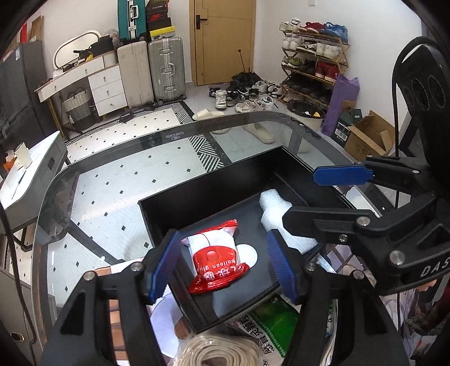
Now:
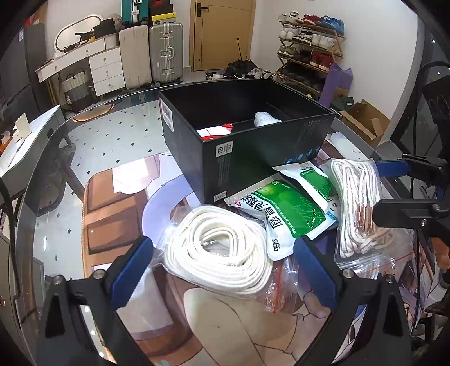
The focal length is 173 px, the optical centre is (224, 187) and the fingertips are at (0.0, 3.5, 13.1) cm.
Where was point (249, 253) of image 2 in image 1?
out of view
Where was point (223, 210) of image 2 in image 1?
[221, 339]
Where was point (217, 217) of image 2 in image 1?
[216, 345]
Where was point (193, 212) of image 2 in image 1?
[194, 342]
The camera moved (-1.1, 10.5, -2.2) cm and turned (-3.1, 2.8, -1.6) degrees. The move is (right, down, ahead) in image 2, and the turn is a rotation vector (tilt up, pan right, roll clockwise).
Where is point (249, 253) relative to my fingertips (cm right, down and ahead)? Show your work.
Same point in image 1: out of view, so can't triangulate
Depth ≈ 11.2 cm
Right of the camera ≈ 1.7 cm
Down from the camera ≈ 4.6 cm
Offset = (right, down, depth) − fingertips = (1.7, 4.6, 11.2) − (0.0, 3.5, 13.1) = (1.7, 1.1, -1.9) cm
Is that point where the fingertips would close? yes
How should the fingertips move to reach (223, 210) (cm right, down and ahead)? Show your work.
Same point in image 1: (221, 339)
Lens distortion: too large to triangulate
Depth ≈ 13.3 cm
Right of the camera = (x − centre x) × depth ÷ focal length = (223 − 224) × 13.3 ÷ 173 = -0.1 cm
Down from the camera = (y − centre y) × depth ÷ focal length = (210 − 187) × 13.3 ÷ 173 = 1.8 cm
Offset = (right, down, depth) − fingertips = (-0.1, 1.8, 13.3) − (0.0, 3.5, 13.1) = (-0.1, -1.7, 0.2) cm
Is that point where the fingertips would close? maybe
